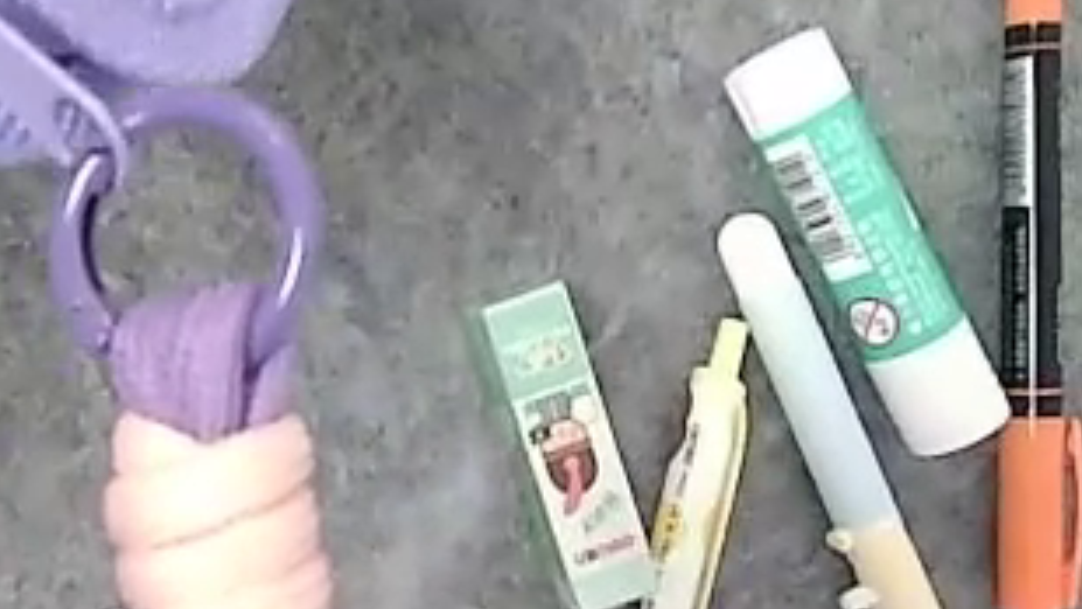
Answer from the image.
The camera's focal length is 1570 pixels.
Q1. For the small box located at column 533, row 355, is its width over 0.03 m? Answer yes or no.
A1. No

